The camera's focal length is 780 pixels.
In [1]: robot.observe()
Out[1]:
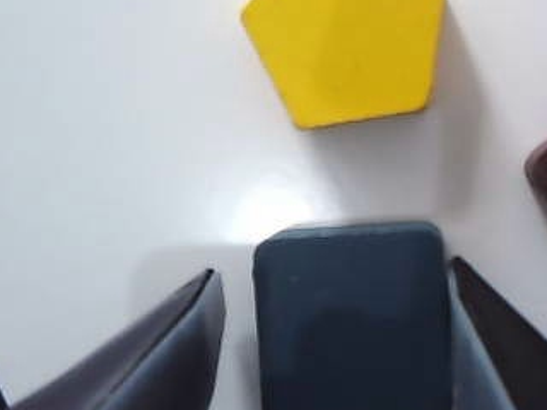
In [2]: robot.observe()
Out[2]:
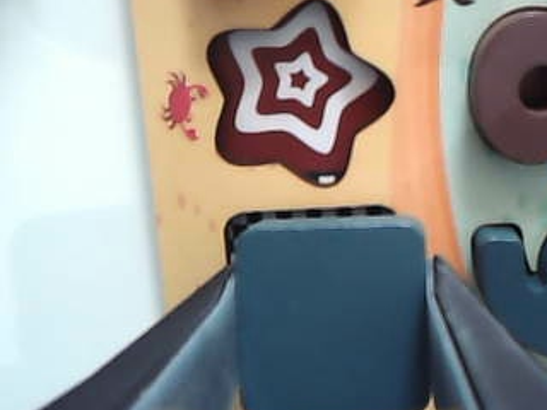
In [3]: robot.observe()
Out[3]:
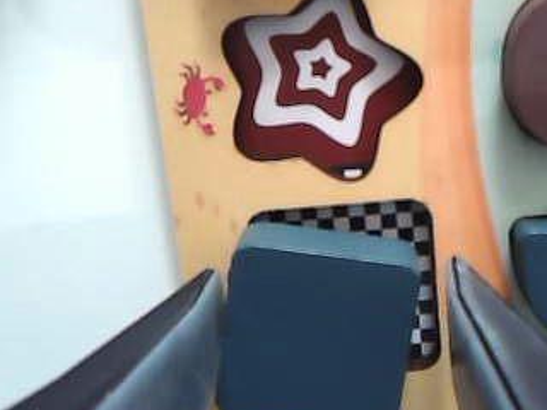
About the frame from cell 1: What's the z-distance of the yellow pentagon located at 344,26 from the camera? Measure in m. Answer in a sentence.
The depth is 0.132 meters.
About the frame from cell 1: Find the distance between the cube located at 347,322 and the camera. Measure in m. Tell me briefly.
Roughly 0.130 meters.
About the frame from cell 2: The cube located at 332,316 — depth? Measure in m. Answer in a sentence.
I'd say 0.115 meters.
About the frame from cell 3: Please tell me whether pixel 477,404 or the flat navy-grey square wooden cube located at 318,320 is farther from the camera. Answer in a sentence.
That's the flat navy-grey square wooden cube located at 318,320.
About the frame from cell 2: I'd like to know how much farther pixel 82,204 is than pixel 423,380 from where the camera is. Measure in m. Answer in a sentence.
It's 0.044 meters farther away.
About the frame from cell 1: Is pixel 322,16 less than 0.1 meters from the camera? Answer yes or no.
No.
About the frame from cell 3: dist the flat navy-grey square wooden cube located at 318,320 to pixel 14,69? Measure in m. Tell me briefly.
Roughly 0.071 meters.
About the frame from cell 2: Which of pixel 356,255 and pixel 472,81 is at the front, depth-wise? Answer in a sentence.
It's pixel 356,255.
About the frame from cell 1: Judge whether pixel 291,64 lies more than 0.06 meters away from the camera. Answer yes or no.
Yes.
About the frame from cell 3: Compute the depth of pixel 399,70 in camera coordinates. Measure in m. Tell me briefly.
Maybe 0.140 meters.
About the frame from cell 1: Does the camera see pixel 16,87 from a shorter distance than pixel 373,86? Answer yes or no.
No.
